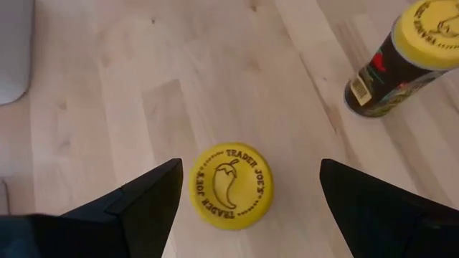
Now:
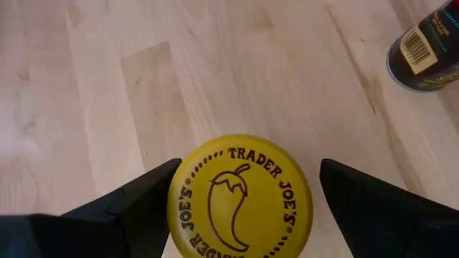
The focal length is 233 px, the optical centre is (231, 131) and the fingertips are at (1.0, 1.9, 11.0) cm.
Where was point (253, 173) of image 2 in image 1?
[240, 164]
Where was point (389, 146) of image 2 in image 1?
[346, 156]
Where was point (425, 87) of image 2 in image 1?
[370, 115]
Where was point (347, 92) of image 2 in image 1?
[314, 117]
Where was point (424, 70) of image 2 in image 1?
[365, 103]
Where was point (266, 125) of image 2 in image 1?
[252, 140]
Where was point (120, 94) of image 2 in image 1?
[139, 118]
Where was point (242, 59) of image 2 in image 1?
[236, 92]
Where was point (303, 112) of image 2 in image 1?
[281, 131]
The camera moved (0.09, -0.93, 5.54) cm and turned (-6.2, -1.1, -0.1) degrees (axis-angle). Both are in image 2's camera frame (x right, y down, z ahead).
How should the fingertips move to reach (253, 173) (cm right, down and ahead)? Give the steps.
In image 1: (240, 164)
Lens distortion: small
Without the rotation = (240, 164) rotated by (6.2, 1.1, 0.1) degrees = (244, 139)
Disparity in y = 139 - 173 = -34 px
Pixels from centre = 139 - 131 = 8 px
Depth = (focal length × move down - pixels from centre × move ahead) / disparity = (233 × (-0.93) - 8 × 5.54) / (-34) = (-216.69 - 44.32) / (-34) = -261.01 / (-34) = 7.7 cm
Right of the camera = (x - centre x) × depth / focal length = (253 - 231) × 7.7 / 233 = 0.7 cm
Down from the camera = (y - centre y) × depth / focal length = (173 - 131) × 7.7 / 233 = 1.4 cm
Offset = (right, down, depth) - fingertips = (0.7, 1.4, 7.7) - (1.0, 1.9, 11.0) = (-0.3, -0.5, -3.3) cm
Would closing now pinch that exact spot? maybe
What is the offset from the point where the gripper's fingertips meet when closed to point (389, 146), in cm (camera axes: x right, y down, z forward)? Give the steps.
In image 1: (346, 156)
Lens distortion: small
Without the rotation = (346, 156) rotated by (6.2, 1.1, 0.1) degrees = (351, 131)
Disparity in x = 351 - 389 = -38 px
Pixels from centre = 351 - 231 = 120 px
Depth = (focal length × move right - pixels from centre × move ahead) / disparity = (233 × 0.09 - 120 × 5.54) / (-38) = (20.97 - 664.8) / (-38) = -643.83 / (-38) = 16.9 cm
Right of the camera = (x - centre x) × depth / focal length = (389 - 231) × 16.9 / 233 = 11.5 cm
Down from the camera = (y - centre y) × depth / focal length = (146 - 131) × 16.9 / 233 = 1.1 cm
Offset = (right, down, depth) - fingertips = (11.5, 1.1, 16.9) - (1.0, 1.9, 11.0) = (10.5, -0.8, 5.9) cm
Would closing now pinch that exact spot? no
